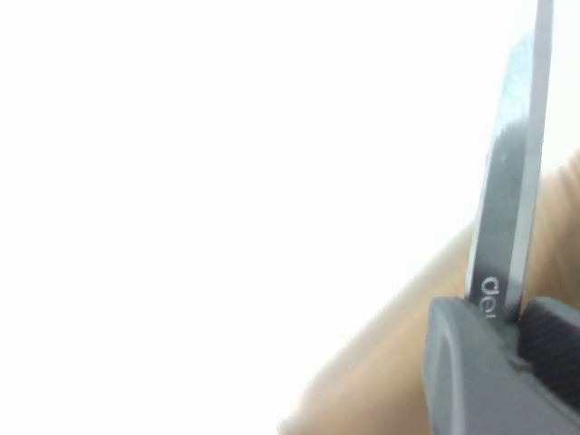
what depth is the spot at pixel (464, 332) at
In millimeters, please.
99 millimeters
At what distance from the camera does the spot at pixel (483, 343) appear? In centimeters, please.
9.5 centimeters
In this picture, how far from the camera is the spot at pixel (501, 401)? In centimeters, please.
7.9 centimeters
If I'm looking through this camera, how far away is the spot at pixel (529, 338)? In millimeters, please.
104 millimeters
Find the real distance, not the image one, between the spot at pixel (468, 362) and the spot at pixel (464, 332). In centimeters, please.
1.0 centimeters
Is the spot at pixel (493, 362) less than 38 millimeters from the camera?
no
